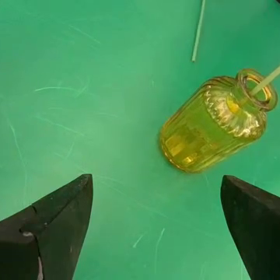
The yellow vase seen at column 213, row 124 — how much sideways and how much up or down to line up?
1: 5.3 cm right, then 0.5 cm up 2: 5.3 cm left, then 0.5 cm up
1
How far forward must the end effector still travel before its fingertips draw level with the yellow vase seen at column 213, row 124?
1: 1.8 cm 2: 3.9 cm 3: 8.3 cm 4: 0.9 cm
3
